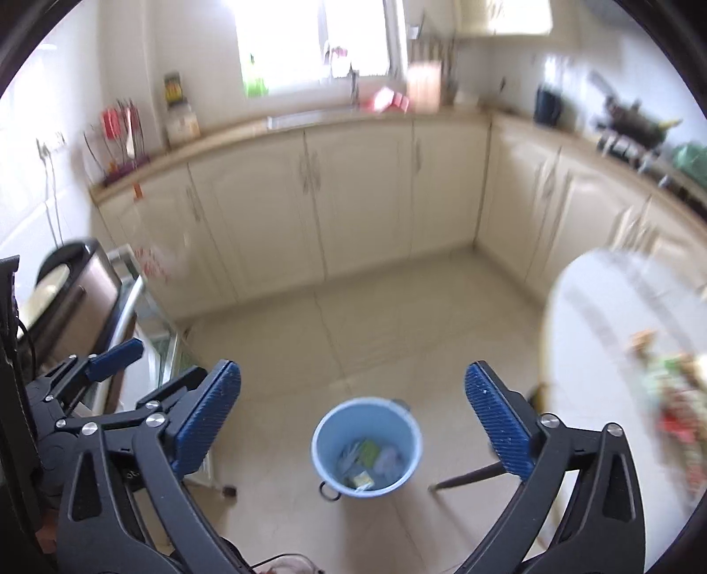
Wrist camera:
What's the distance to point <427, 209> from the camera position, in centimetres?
119.5 centimetres

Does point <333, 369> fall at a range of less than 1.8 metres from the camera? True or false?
true

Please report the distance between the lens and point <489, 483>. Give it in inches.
23.6 inches

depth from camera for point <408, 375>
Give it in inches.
38.0 inches

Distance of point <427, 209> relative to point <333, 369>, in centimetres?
81.2 centimetres

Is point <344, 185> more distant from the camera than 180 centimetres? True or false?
false

